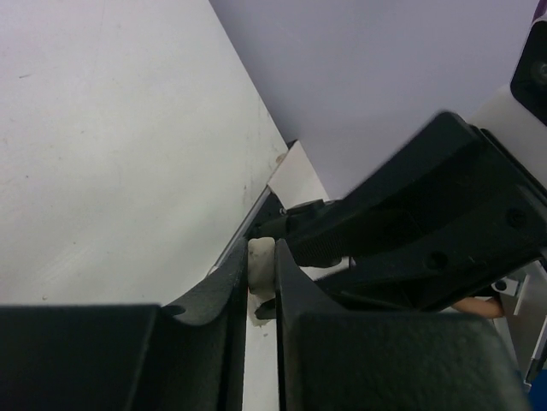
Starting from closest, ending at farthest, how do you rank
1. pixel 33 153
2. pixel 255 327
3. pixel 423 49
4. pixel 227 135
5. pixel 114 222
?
pixel 33 153, pixel 114 222, pixel 255 327, pixel 227 135, pixel 423 49

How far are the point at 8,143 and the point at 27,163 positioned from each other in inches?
0.76

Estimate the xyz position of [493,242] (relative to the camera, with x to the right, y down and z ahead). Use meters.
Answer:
(0.083, 0.013, 0.128)

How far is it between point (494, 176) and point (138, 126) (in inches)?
14.29

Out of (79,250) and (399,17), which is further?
(399,17)

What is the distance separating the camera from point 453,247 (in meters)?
0.14

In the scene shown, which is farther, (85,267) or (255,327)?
(255,327)

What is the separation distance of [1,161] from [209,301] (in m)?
0.28

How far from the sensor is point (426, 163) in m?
0.15

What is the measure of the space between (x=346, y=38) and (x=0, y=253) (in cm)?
58.7

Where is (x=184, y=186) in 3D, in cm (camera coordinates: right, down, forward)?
(-12.0, -2.8, 42.2)

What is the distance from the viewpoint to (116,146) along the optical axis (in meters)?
0.35

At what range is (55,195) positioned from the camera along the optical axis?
28.9cm

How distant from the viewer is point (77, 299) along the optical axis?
0.28 meters

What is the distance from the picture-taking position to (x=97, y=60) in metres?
0.36

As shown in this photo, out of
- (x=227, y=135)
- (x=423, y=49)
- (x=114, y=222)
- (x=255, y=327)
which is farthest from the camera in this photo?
(x=423, y=49)

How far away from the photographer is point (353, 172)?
2.407 feet

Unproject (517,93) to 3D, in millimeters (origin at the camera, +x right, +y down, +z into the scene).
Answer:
(108, -52, 149)

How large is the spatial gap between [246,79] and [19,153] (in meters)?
0.43

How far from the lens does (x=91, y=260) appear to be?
0.30 meters

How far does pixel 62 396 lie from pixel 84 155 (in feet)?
1.11

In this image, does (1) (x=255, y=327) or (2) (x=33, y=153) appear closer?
(2) (x=33, y=153)

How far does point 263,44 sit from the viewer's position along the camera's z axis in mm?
640
